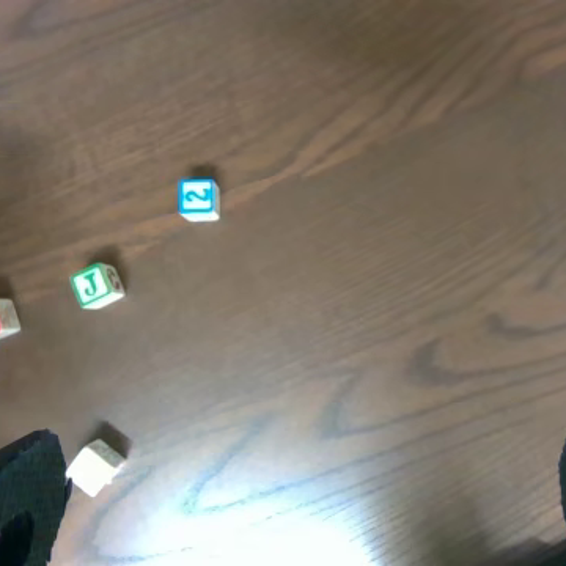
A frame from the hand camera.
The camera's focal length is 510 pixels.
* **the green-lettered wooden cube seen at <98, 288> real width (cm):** 4
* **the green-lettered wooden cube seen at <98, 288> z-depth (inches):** 17
